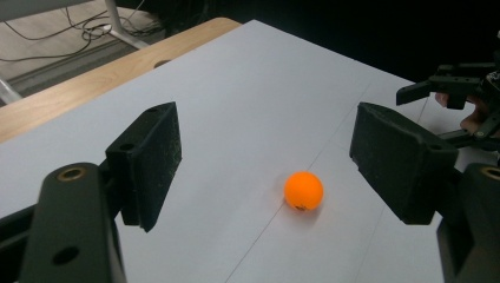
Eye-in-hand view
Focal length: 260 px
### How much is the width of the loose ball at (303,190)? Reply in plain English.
Edge to edge, the loose ball at (303,190) spans 0.039m.

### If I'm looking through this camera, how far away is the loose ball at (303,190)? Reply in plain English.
The loose ball at (303,190) sits 0.249m from the camera.

